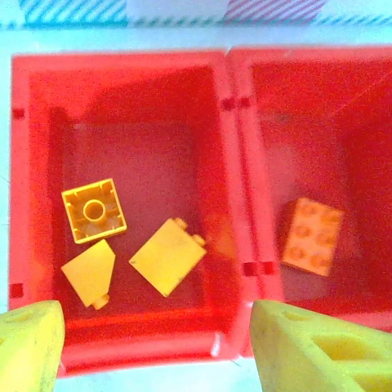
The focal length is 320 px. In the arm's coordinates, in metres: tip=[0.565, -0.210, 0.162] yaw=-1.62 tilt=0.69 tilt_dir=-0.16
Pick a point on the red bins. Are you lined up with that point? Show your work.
Red bins: pixel (142, 343)
Going straight down, the gripper lands at: (138, 292)
Error right in the picture ≈ 0.001 m
Error up in the picture ≈ -0.026 m
Picture right, in the arm's axes = (cos(yaw), sin(yaw)) = (cos(-1.62), sin(-1.62)) = (-0.049, -0.999)
Picture up, in the arm's axes = (-sin(yaw), cos(yaw)) = (0.999, -0.049)
Move = error right × picture right + error up × picture up = 0.001 × (-0.049, -0.999) + (-0.026) × (0.999, -0.049) = (-0.026, 0.000) m
New position = tip + move = (0.565, -0.210) + (-0.026, 0.000) = (0.539, -0.210) m
Length of the move = √((-0.026)² + 0.000²) = 0.026 m
Lined up (within 0.02 m)? 0.026 ≥ 0.02, so no
